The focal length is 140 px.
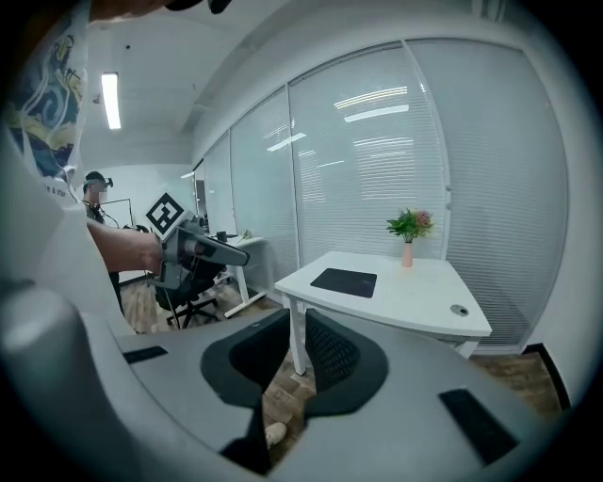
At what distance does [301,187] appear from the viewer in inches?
49.11

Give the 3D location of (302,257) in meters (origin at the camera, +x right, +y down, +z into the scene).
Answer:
(0.015, 0.180, 1.372)

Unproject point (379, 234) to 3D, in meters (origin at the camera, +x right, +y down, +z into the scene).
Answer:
(0.543, -0.029, 0.921)

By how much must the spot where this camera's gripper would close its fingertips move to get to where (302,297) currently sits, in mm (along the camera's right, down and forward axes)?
(13, 197, 469)

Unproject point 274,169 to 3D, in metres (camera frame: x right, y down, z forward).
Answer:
(-0.282, -0.730, 1.402)

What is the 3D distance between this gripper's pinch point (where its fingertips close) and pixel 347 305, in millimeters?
440

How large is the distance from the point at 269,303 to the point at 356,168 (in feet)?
5.741

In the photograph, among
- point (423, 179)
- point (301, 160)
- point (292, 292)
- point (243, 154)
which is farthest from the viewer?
point (243, 154)

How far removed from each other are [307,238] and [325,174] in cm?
57.8

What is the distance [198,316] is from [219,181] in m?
2.155

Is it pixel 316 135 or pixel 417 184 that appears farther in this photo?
pixel 316 135

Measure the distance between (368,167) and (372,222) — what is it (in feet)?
1.292

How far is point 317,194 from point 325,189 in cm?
8.7

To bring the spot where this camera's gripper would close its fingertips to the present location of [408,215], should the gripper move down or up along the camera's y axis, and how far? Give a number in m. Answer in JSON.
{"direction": "up", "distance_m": 0.180}

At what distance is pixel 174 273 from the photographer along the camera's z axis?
0.195 metres

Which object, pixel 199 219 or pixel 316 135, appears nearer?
pixel 199 219

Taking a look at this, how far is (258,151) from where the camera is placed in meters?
1.507

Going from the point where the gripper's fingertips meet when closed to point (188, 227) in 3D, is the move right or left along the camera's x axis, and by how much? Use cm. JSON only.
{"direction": "left", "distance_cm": 18.5}

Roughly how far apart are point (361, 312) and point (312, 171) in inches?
43.32

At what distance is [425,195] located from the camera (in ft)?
2.296

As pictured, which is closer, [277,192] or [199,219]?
[199,219]

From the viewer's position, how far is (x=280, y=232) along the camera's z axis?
1.500 meters

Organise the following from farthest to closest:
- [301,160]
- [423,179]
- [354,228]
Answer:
1. [301,160]
2. [354,228]
3. [423,179]

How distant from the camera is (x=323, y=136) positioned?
1.023 metres

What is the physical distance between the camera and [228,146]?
75.07 inches

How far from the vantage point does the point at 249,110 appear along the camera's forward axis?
151.6cm

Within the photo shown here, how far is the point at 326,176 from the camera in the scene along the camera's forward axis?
108.5 cm
